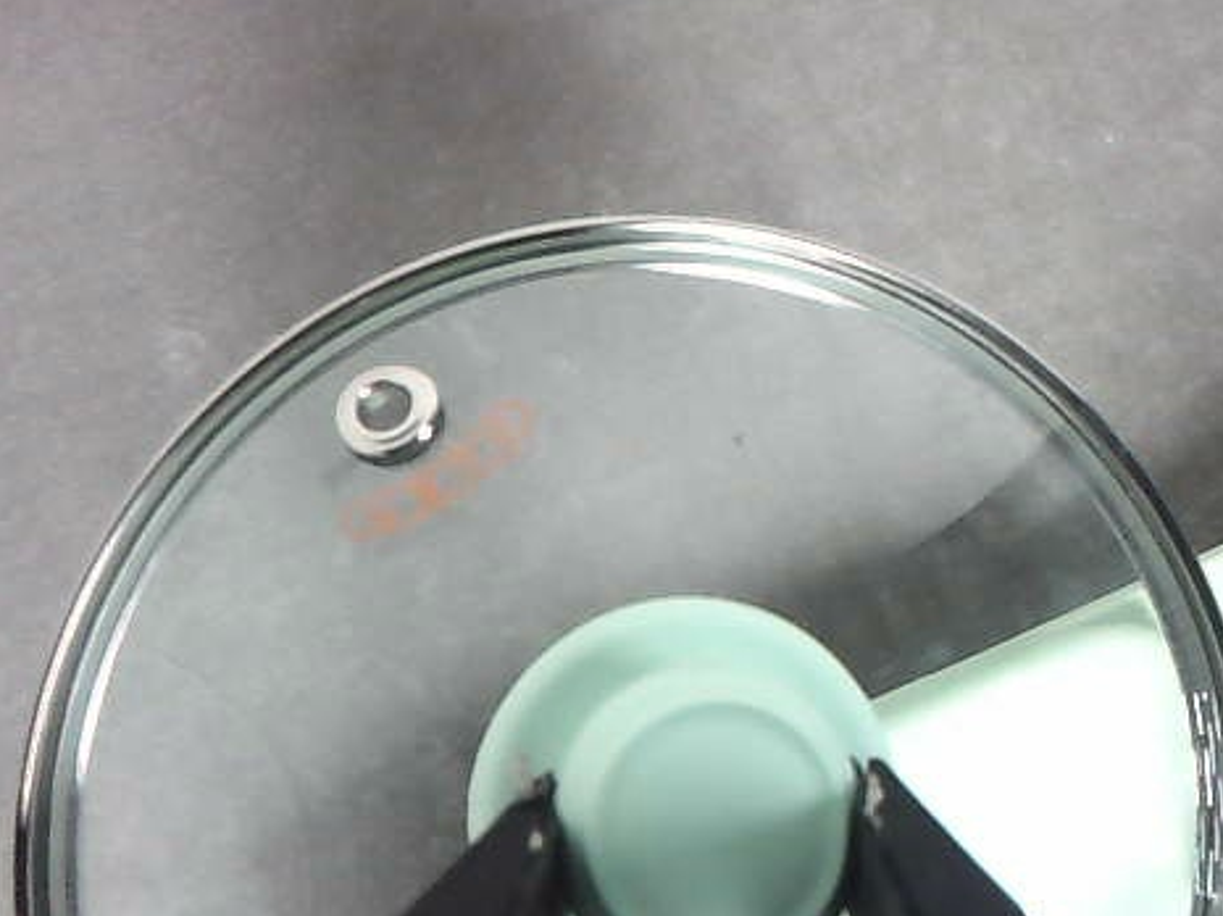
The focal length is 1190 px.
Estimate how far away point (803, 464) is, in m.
0.355
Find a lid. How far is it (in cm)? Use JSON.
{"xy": [282, 725], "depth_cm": 34.0}
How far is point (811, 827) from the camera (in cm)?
11.1
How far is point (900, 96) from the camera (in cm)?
38.6
